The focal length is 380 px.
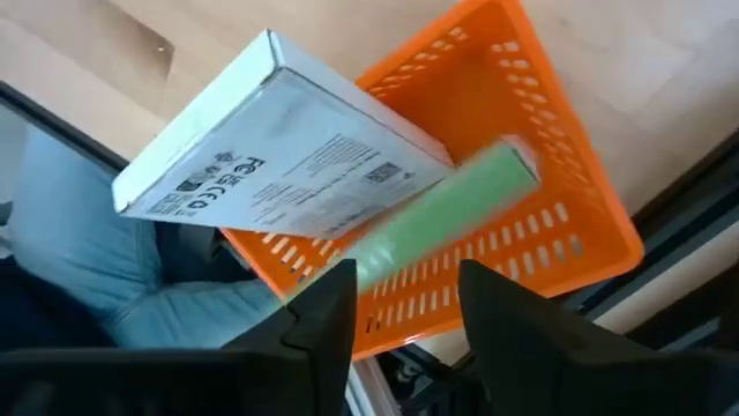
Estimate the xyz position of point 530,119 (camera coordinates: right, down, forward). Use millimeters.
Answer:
(74, -42, 173)

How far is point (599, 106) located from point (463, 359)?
0.592 ft

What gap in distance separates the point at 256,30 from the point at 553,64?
14.5 centimetres

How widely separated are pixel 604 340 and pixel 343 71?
167 millimetres

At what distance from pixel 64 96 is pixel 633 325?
0.38 metres

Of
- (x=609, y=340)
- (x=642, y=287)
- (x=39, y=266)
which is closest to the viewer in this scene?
(x=609, y=340)

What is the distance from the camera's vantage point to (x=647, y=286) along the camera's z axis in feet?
0.67

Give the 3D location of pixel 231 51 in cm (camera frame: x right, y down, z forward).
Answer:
(-7.4, -8.5, 19.9)

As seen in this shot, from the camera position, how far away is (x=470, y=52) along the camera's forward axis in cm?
16.7

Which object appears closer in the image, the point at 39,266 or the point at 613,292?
the point at 613,292

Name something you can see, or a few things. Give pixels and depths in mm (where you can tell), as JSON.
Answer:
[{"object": "white box", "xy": [277, 146]}, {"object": "orange basket", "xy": [543, 220], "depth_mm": 177}]

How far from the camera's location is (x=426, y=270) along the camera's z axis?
0.652ft

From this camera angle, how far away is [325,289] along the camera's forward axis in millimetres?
84

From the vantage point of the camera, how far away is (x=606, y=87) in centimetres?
16.6

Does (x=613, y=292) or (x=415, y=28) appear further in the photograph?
(x=613, y=292)

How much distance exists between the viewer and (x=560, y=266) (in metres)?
0.16

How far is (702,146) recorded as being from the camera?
0.552 ft

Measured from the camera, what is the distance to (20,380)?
3.5cm
